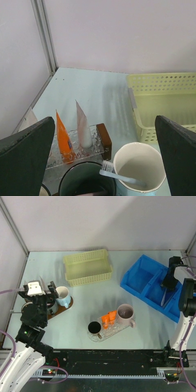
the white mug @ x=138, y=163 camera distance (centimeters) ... 31.4
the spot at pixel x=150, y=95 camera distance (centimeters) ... 58.8
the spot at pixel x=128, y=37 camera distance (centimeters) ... 61.2
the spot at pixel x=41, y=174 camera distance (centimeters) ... 12.0
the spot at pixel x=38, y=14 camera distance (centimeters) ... 60.3
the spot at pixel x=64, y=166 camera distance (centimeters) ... 39.5
